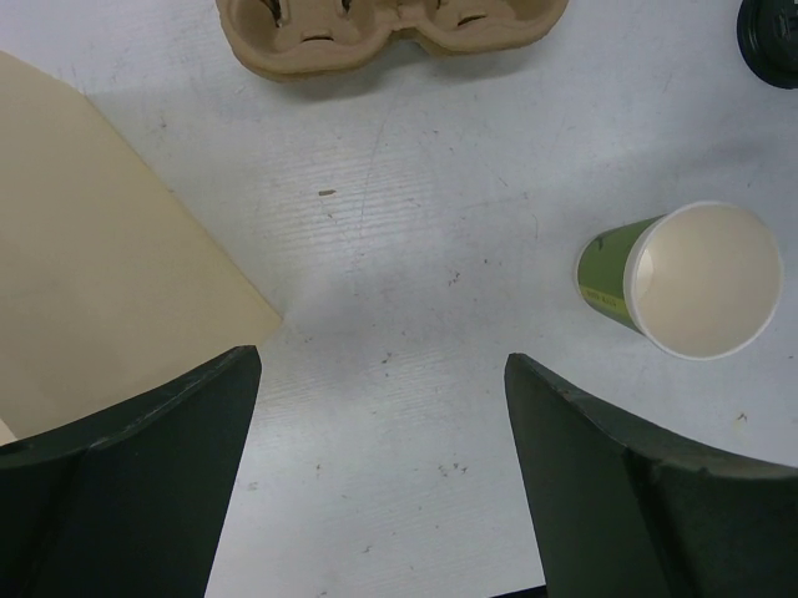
Suppose the brown pulp cup carrier near (283, 36) was accidentally set down in the black lid near (766, 21)'s spot. To return it, should it go left or right in this view?

left

Splitting the image with a vertical line between the brown pulp cup carrier near (283, 36) and the black lid near (766, 21), is the black lid near (766, 21) in the left or right part?

right

